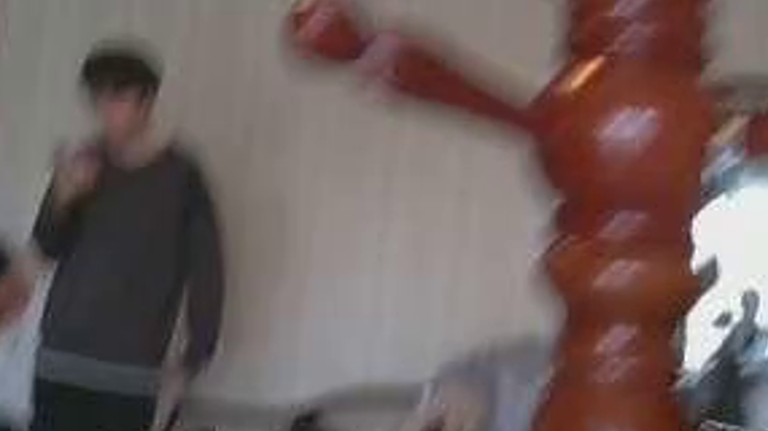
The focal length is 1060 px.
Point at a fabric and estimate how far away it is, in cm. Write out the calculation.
Position in the image: (133, 249)
Endpoints: (124, 167), (133, 390)
Size in pixels = √((133 − 124)² + (390 − 167)²) = 223 px
True size ≈ 60.1 cm
Depth = focal length × true size / size in pixels = 1060 × 60.1 / 223 = 285.7 cm
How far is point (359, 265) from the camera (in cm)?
364.9
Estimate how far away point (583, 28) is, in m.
0.44
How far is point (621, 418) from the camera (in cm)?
42.8
